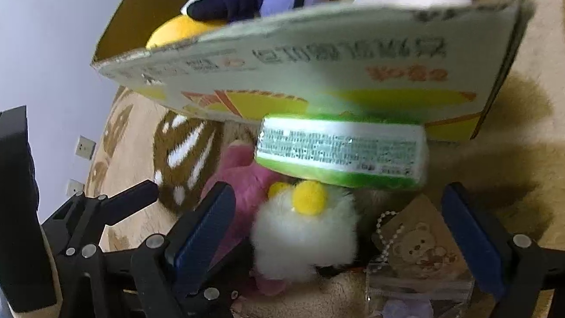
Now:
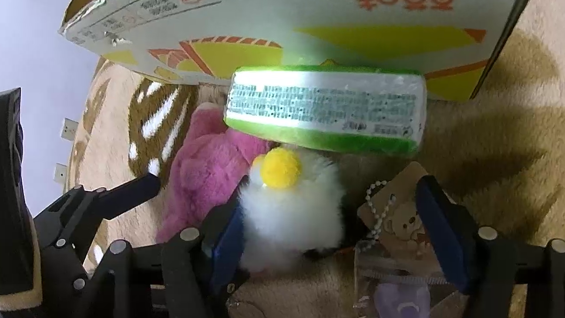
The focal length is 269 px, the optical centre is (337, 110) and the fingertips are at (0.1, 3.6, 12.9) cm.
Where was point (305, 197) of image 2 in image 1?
[326, 221]
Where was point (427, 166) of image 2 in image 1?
[432, 197]
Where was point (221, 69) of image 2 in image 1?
[249, 112]
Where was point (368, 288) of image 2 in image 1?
[378, 304]
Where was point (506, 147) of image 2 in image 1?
[502, 181]
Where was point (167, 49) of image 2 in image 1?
[201, 94]
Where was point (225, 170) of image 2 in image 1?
[243, 195]
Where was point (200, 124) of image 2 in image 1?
[231, 158]
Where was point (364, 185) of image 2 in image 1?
[375, 214]
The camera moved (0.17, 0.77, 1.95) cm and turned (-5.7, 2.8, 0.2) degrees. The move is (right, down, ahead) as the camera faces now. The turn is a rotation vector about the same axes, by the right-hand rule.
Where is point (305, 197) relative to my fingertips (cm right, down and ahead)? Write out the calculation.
Same point in image 1: (326, 221)
Lens distortion: small
Without the rotation = (326, 221) rotated by (5.7, -2.8, -0.2) degrees = (314, 191)
Disparity in x = 314 - 305 = 9 px, too small to triangulate
Estimated depth ≈ 9.3 cm
Right of the camera = (x - centre x) · depth / focal length = (305 - 337) · 9.3 / 269 = -1.1 cm
Down from the camera = (y - centre y) · depth / focal length = (197 - 110) · 9.3 / 269 = 3.0 cm
From the fingertips = (right, down, depth) - fingertips = (-1.1, 3.0, 9.3) - (0.1, 3.6, 12.9) = (-1.2, -0.6, -3.6) cm
Would the fingertips close on that exact spot? maybe
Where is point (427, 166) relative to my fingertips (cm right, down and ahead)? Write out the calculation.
Same point in image 1: (432, 197)
Lens distortion: too large to triangulate
Estimated depth ≈ 12.2 cm
Right of the camera ≈ 4.3 cm
Down from the camera ≈ 2.7 cm
From the fingertips = (right, down, depth) - fingertips = (4.3, 2.7, 12.2) - (0.1, 3.6, 12.9) = (4.2, -0.9, -0.7) cm
Would the fingertips close on that exact spot? maybe
